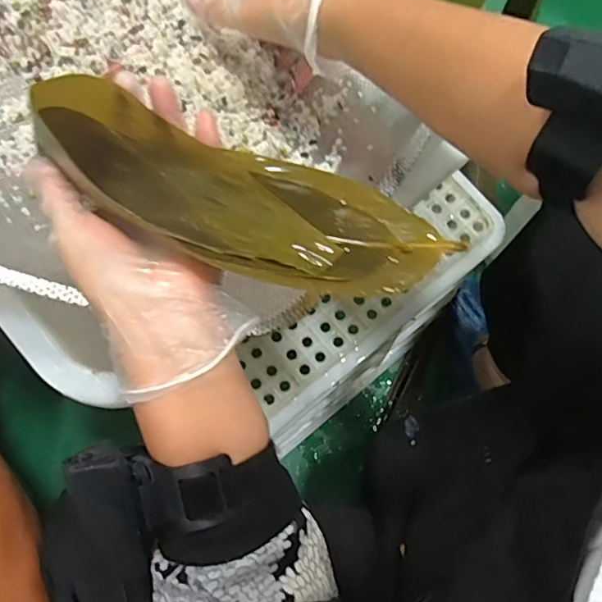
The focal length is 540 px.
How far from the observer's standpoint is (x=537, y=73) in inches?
9.29

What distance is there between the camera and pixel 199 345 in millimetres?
274

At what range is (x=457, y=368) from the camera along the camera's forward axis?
2.713 ft

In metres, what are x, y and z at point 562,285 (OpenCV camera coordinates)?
(0.230, -0.014, 0.467)

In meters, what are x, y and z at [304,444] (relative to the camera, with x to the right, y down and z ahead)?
(0.006, 0.225, 0.828)

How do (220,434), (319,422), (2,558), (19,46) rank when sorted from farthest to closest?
(319,422) → (19,46) → (2,558) → (220,434)

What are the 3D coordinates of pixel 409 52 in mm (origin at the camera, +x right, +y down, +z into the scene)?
(63, -143, 322)

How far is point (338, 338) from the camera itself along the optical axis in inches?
22.15

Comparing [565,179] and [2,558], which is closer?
[565,179]

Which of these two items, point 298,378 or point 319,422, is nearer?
point 298,378

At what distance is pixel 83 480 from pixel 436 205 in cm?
47.0

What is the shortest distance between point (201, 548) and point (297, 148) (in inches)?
12.42

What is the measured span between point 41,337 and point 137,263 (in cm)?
15.1

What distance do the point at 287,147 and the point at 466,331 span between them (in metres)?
0.50

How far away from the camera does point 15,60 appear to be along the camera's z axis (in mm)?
487

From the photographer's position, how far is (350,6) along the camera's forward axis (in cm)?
34.2

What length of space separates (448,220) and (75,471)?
0.47 metres

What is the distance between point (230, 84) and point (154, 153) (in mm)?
151

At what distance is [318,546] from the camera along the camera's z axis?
0.993 feet

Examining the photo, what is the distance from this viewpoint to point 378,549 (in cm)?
40.7

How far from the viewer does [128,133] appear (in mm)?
322

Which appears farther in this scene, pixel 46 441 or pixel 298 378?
pixel 46 441

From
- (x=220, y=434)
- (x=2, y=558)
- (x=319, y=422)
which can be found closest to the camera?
(x=220, y=434)
